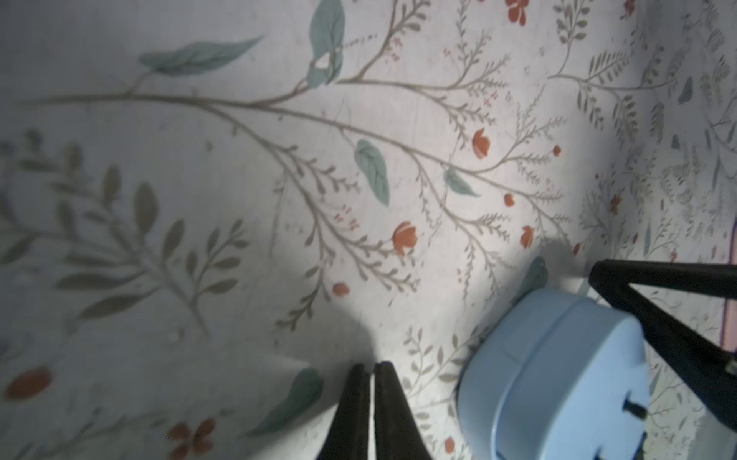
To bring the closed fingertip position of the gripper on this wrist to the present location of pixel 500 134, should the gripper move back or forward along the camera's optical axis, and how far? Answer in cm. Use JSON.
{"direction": "forward", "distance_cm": 2.0}

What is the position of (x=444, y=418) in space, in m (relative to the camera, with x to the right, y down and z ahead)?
(0.036, 0.081, 0.119)

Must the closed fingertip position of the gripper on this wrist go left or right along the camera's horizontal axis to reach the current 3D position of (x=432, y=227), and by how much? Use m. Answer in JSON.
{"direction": "right", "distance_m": 0.026}

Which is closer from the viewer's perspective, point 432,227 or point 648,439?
point 432,227

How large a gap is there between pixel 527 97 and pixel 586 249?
104mm

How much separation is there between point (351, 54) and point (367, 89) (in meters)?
0.011

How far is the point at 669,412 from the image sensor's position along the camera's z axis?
0.931 ft

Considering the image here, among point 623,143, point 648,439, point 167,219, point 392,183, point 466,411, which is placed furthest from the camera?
point 648,439

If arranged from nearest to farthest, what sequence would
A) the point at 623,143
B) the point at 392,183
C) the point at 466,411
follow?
the point at 392,183
the point at 466,411
the point at 623,143

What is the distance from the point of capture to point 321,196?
82 mm

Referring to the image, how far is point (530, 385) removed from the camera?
4.04 inches

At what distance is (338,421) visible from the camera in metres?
0.067

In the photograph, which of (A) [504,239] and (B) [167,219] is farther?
(A) [504,239]

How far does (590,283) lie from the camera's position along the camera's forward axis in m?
0.160

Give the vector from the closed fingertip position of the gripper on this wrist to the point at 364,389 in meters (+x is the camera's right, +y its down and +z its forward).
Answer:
(-0.001, -0.003, -0.013)

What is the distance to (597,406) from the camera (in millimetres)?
106

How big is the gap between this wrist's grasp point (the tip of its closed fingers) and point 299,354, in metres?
0.028

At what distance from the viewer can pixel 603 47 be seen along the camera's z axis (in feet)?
0.476

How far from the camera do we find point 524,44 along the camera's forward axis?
116 millimetres

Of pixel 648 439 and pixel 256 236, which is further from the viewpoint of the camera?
pixel 648 439

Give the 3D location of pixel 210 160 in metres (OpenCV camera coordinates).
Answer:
(-0.041, -0.017, 0.067)

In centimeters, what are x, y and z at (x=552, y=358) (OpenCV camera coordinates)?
(7.5, 4.9, 10.5)

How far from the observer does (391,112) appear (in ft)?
0.294

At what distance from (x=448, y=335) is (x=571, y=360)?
0.046 m

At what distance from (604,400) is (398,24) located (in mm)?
162

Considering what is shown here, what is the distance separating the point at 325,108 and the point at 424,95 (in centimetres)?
3.9

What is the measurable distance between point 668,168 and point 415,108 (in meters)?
0.251
